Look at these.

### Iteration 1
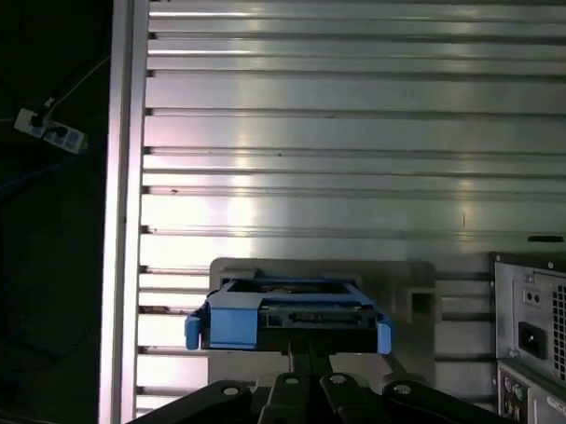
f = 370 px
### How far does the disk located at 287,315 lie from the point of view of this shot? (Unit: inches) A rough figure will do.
8 inches


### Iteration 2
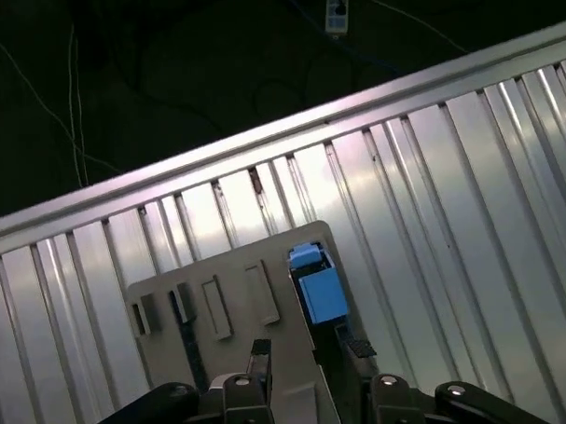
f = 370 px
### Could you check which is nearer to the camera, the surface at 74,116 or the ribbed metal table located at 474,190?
The ribbed metal table located at 474,190

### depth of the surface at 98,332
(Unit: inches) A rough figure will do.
15 inches

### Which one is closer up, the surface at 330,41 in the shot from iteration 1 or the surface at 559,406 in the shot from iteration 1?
The surface at 559,406 in the shot from iteration 1

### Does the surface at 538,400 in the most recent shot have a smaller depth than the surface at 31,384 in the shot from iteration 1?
Yep


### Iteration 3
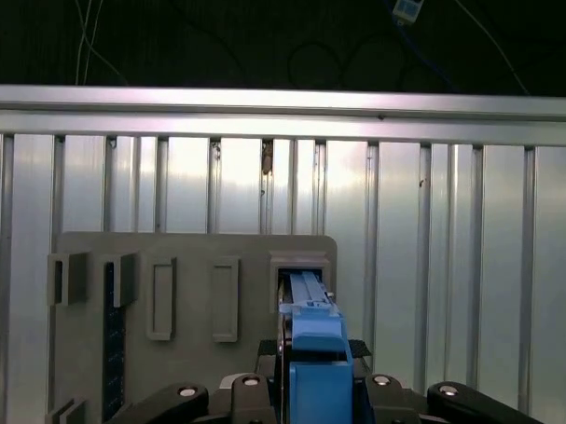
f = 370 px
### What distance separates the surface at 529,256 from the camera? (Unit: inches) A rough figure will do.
11 inches

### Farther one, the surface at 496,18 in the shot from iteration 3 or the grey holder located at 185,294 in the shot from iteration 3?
The surface at 496,18 in the shot from iteration 3

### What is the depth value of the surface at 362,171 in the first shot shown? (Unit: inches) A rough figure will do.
15 inches


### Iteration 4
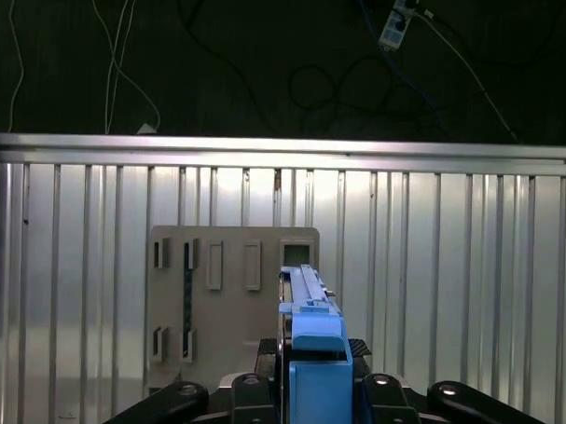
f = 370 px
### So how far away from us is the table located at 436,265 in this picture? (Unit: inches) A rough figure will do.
18 inches


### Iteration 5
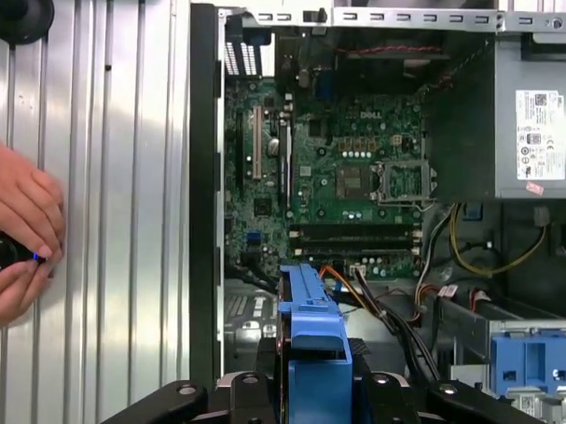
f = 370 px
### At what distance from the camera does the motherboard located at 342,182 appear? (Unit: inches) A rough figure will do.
18 inches


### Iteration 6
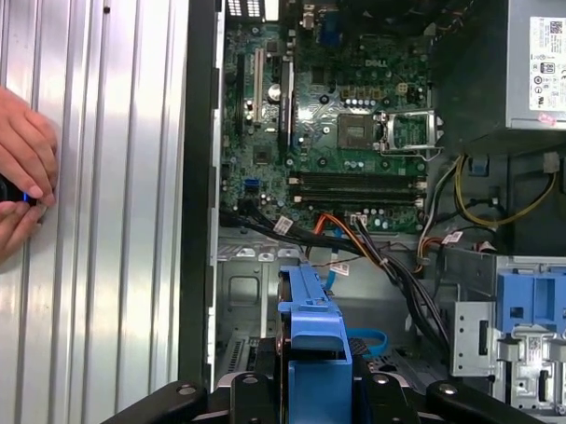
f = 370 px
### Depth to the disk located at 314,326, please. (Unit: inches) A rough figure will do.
5 inches

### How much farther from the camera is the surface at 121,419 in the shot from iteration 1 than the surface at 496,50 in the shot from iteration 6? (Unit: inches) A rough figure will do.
2 inches

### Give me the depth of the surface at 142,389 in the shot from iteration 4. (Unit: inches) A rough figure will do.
18 inches

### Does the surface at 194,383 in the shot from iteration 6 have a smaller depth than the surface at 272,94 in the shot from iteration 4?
Yep

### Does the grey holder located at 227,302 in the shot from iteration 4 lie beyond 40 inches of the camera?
Nope

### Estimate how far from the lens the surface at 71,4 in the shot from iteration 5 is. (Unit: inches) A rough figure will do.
18 inches

